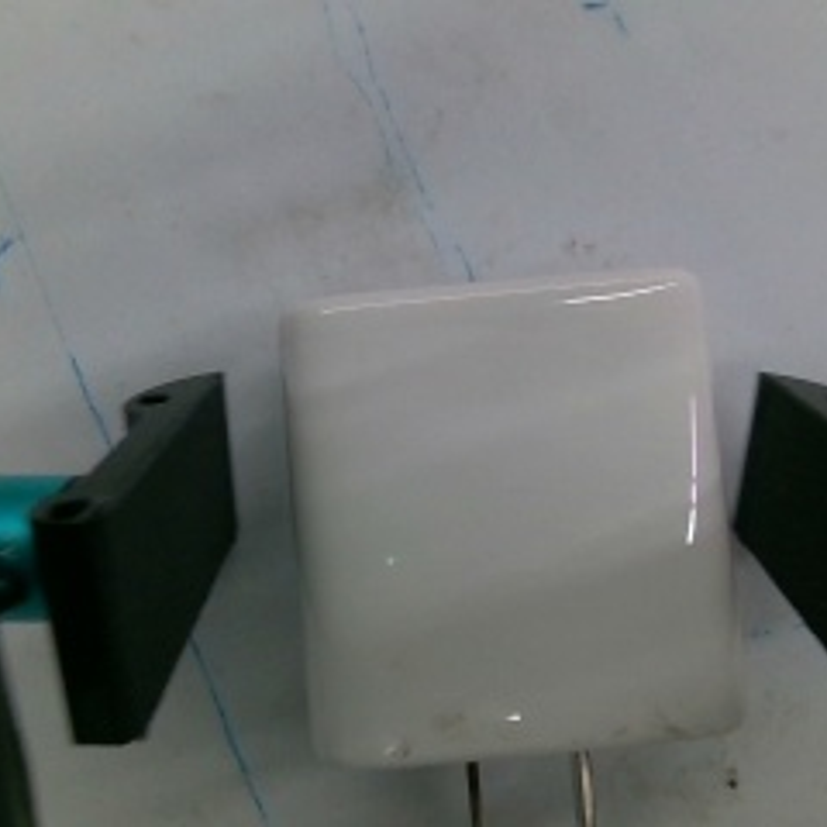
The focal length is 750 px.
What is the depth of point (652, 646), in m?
0.078
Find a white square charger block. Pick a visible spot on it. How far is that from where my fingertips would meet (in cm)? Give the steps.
Where the fingertips would meet: pixel (484, 463), depth ≈ 11.4 cm
White square charger block: pixel (525, 628), depth ≈ 7.8 cm
Ahead = object depth - fingertip depth = 7.8 - 11.4 = -3.6 cm
Right of the fingertips ≈ 0.1 cm
Down from the fingertips ≈ 1.5 cm
Total distance = √(ahead² + right² + down²) = √((-3.6)² + 0.1² + 1.5²) = 3.9 cm
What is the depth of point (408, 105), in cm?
10.7
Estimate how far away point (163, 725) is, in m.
0.101
